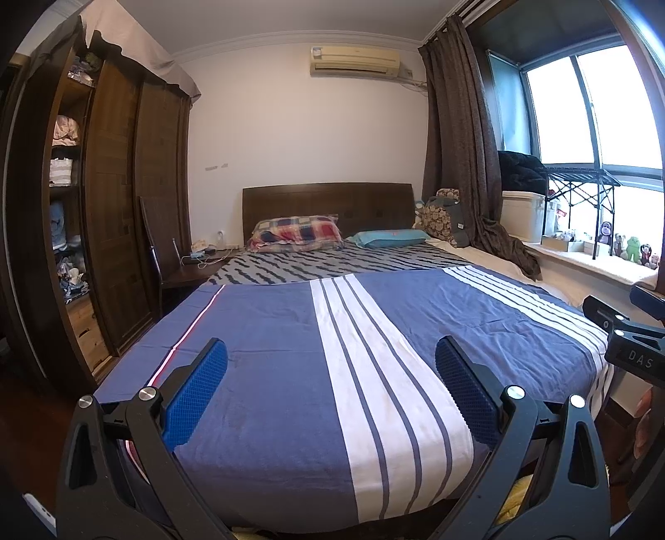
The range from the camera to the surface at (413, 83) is 192 cm.
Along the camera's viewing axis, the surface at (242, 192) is 206 cm out.
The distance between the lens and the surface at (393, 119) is 203 cm.
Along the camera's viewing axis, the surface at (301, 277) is 120 cm out.
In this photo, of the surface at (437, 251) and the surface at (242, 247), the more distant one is the surface at (242, 247).
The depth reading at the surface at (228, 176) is 202 cm.
